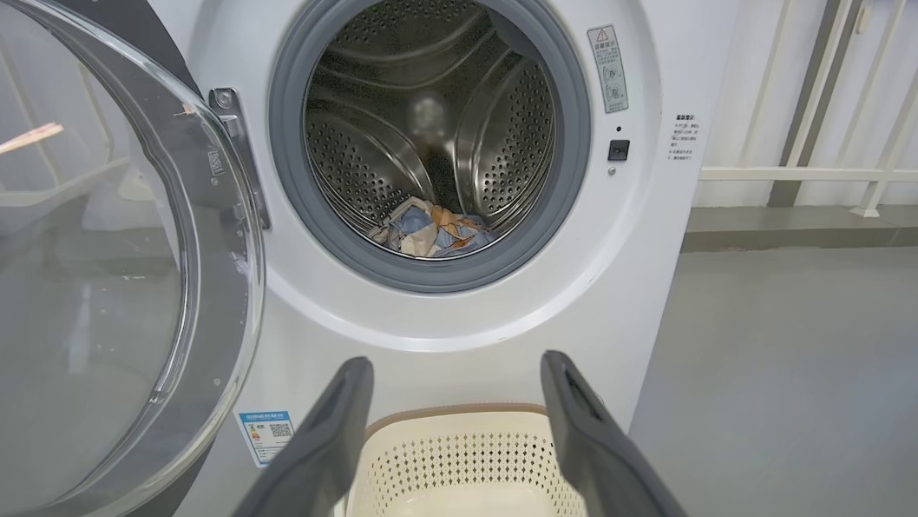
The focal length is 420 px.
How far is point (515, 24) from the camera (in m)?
0.37
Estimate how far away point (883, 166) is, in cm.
131.4
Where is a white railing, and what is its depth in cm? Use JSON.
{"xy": [834, 170], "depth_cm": 134.7}
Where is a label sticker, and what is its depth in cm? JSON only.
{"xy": [602, 36], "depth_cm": 38.4}
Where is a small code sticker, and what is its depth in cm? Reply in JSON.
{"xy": [266, 427], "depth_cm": 55.7}
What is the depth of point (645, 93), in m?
0.41
